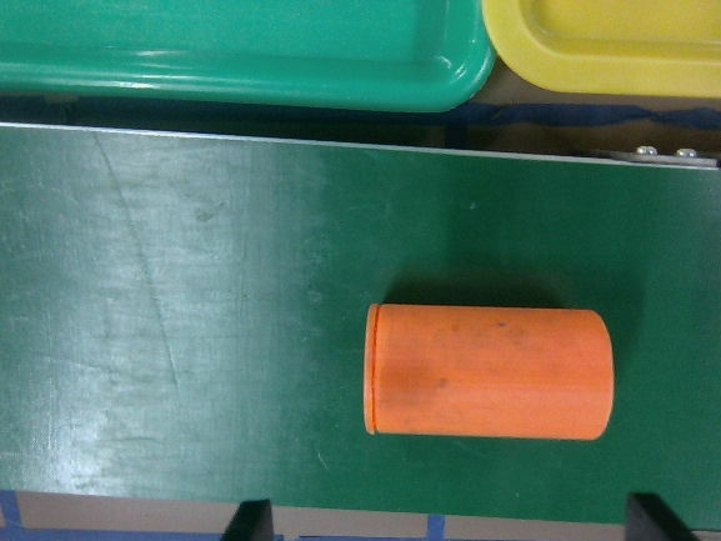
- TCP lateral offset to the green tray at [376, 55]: 2.4 centimetres to the left
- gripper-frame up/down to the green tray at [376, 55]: 15.4 centimetres up
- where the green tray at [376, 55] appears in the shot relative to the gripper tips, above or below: above
